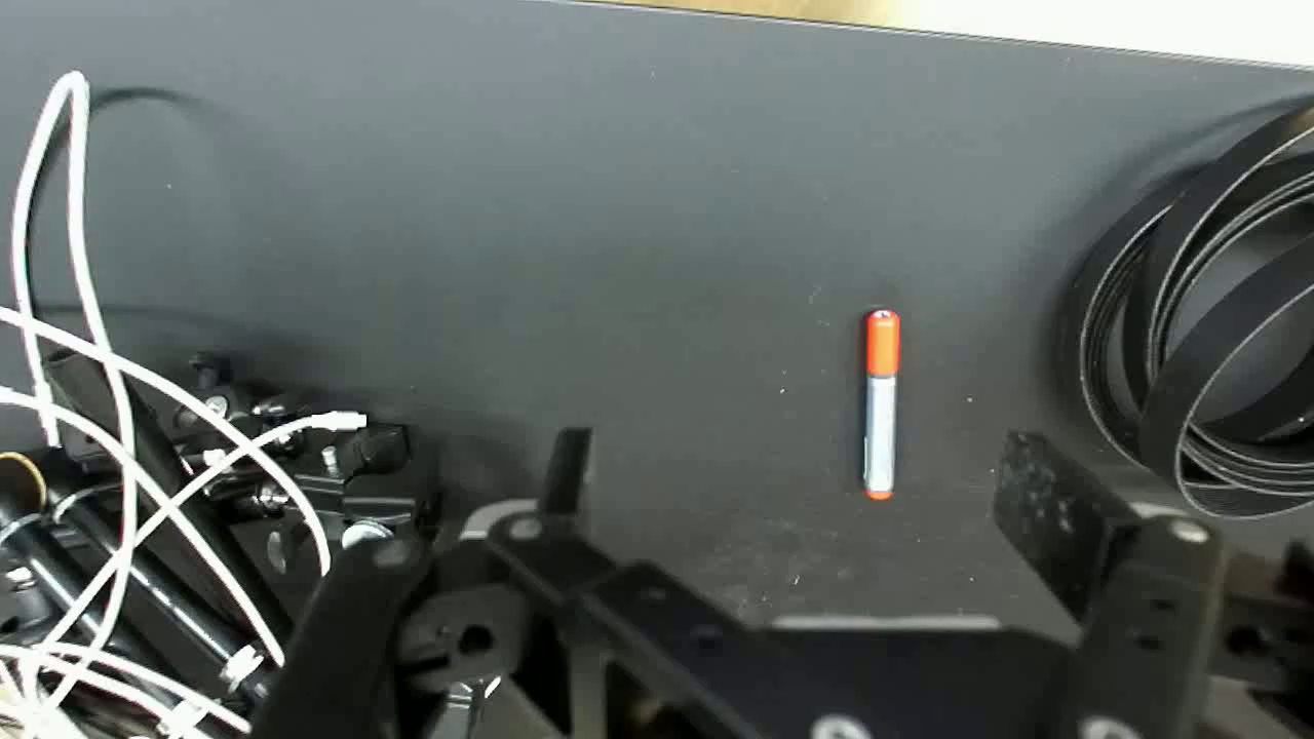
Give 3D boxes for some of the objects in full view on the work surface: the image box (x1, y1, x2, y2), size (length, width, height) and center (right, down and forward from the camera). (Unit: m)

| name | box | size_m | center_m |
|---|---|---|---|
| orange and white marker | [863, 309, 900, 501] | [0.132, 0.018, 0.017] | [0.141, 0.024, 0.478] |

